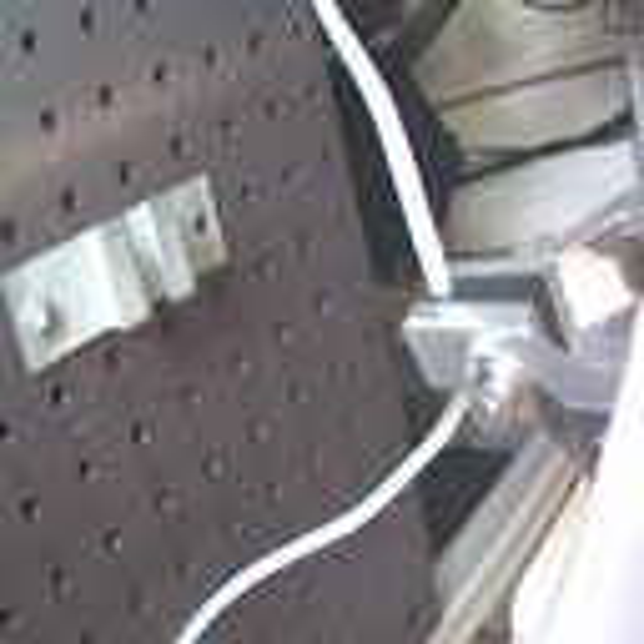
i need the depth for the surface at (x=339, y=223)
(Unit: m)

0.264 meters from the camera.

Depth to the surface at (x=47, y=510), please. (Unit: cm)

Maybe 18.0 centimeters.

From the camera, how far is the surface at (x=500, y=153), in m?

0.953 meters from the camera.

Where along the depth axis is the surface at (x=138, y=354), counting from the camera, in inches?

Looks like 7.9 inches.

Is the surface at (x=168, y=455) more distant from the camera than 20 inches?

No

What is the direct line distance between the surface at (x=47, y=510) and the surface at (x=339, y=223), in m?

Looks like 0.169 meters.

